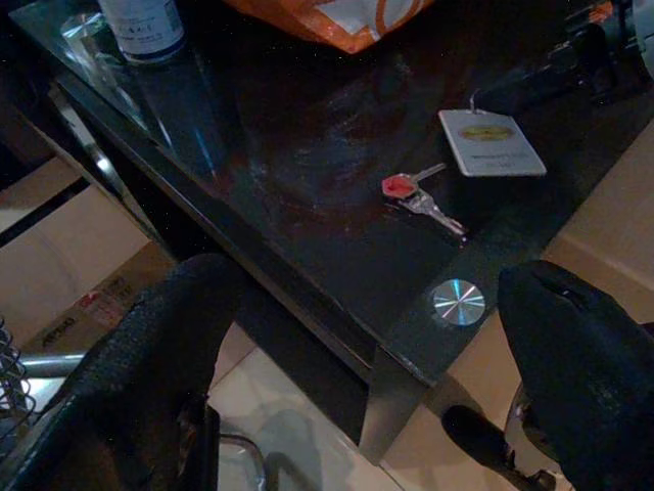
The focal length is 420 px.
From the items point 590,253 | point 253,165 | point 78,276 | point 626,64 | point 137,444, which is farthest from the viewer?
point 590,253

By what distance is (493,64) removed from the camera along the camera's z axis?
0.355 metres

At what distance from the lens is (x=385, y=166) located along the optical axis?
0.983 feet

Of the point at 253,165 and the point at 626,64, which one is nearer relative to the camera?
the point at 626,64

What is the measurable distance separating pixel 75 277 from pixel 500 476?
825mm

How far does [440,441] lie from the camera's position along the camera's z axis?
77.5 centimetres

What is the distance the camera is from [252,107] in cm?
34.5

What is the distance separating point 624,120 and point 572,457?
1.112 feet

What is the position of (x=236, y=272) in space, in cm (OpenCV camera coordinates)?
(-2.3, 0.4, 10.0)

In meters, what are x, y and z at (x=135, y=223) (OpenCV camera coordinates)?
(-0.353, -0.057, 0.727)

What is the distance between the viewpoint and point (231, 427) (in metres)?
0.805

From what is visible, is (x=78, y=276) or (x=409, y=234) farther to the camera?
(x=78, y=276)

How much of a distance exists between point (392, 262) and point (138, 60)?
319 millimetres

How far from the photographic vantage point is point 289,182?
0.299 metres

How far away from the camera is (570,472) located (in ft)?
0.231

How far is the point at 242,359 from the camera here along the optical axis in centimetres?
87.1

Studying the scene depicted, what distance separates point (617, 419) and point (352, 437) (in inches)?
29.89

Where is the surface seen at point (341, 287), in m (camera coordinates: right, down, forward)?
(0.006, 0.021, 0.254)

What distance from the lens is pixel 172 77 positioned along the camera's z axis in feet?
1.228

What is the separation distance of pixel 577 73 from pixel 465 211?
111mm

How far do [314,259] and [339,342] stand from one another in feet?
0.229

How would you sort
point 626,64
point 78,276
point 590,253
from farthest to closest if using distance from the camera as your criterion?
point 590,253, point 78,276, point 626,64
